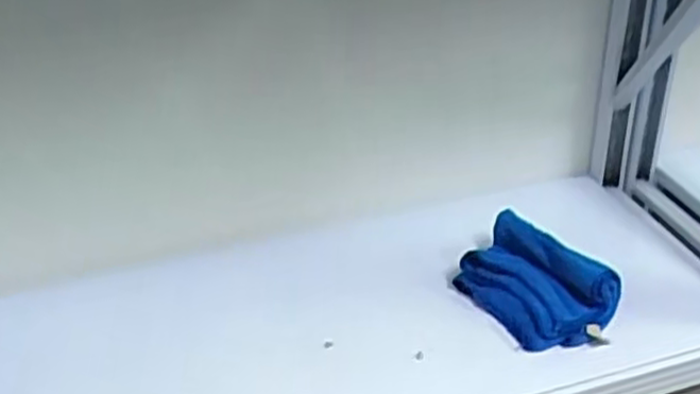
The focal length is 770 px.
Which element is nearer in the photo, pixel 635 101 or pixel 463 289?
pixel 463 289

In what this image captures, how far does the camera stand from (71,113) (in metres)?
0.770

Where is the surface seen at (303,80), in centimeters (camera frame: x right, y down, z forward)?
(-3.9, -9.9, 65.3)

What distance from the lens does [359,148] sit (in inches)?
33.53

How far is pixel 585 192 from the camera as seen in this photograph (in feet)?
3.808

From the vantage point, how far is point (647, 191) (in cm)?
119.6

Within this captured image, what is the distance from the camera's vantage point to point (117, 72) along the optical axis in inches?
26.95

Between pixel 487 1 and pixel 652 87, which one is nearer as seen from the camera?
pixel 487 1

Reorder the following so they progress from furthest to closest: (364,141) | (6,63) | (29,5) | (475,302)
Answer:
(475,302) > (364,141) > (6,63) > (29,5)

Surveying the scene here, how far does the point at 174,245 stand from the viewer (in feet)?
3.326

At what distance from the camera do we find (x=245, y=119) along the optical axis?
29.03 inches

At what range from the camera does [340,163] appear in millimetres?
869

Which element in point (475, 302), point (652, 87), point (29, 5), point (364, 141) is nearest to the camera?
point (29, 5)

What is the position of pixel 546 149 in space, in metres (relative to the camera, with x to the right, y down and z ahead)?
(0.285, -0.069, 1.115)

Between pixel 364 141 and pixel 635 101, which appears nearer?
pixel 364 141

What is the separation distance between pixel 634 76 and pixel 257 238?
57.3 centimetres

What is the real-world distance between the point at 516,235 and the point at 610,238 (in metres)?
0.196

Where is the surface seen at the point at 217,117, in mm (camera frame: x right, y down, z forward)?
(-125, -75, 730)

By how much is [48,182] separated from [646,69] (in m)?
0.787

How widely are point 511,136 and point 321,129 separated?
0.357 meters

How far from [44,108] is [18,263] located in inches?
12.64

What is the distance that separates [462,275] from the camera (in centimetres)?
95.1

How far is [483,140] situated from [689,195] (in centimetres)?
46.0
